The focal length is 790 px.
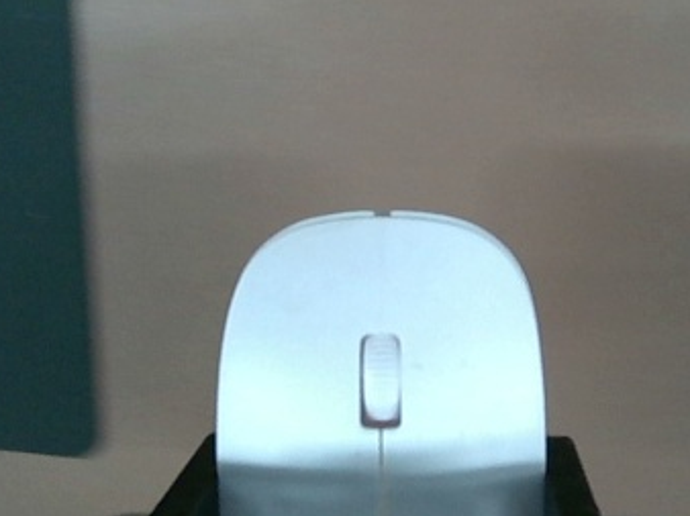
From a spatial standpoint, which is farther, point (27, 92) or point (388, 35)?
point (27, 92)

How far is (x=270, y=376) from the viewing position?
139 millimetres

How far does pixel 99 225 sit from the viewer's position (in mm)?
314

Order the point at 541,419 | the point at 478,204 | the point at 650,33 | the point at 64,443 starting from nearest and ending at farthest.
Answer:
the point at 541,419 → the point at 650,33 → the point at 478,204 → the point at 64,443

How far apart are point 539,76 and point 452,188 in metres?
0.051

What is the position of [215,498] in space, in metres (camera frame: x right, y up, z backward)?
(-0.022, -0.042, -0.147)

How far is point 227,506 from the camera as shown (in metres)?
0.143

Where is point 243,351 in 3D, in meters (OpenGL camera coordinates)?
(-0.017, -0.016, -0.140)

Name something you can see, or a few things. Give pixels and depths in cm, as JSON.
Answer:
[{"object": "mouse", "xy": [384, 417], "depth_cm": 13.7}]

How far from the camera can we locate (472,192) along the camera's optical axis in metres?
0.283

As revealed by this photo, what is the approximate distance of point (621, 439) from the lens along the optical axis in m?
0.299

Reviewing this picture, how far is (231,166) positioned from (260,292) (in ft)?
0.542

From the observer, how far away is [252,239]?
0.304 m

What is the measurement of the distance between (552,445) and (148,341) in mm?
210

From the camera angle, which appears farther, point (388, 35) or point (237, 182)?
point (237, 182)

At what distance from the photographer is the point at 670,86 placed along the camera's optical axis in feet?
0.851

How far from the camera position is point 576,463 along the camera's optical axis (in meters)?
0.143
